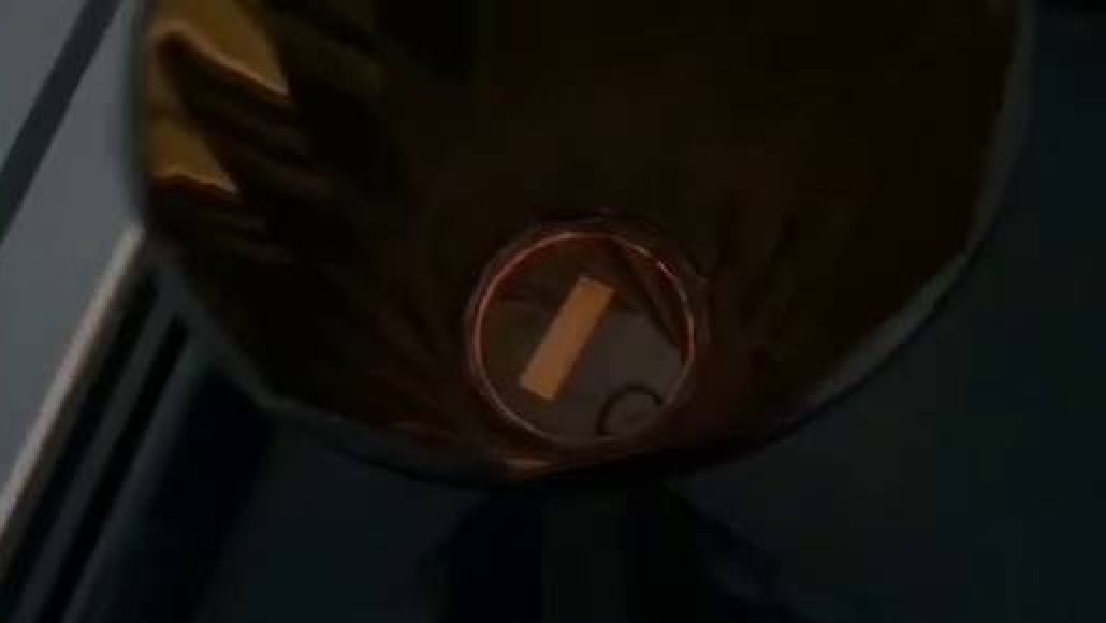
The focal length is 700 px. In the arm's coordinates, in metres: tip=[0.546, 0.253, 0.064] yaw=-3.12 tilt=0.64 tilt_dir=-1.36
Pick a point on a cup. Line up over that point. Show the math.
Cup: pixel (576, 334)
Going straight down, the gripper lands at: (607, 539)
Gap right in the picture ≈ -0.005 m
Gap up in the picture ≈ 0.045 m
Picture right, in the arm's axes = (cos(yaw), sin(yaw)) = (cos(-3.12), sin(-3.12)) = (-1.000, -0.022)
Picture up, in the arm's axes = (-sin(yaw), cos(yaw)) = (0.022, -1.000)
Move = gap right * picture right + gap up * picture up = -0.005 * (-1.000, -0.022) + 0.045 * (0.022, -1.000) = (0.006, -0.045) m
New position = tip + move = (0.546, 0.253) + (0.006, -0.045) = (0.552, 0.208) m
Length of the move = sqrt(0.006^2 + (-0.045)^2) = 0.045 m
Lined up before the move (within 0.02 m)? 0.045 >= 0.02, so no
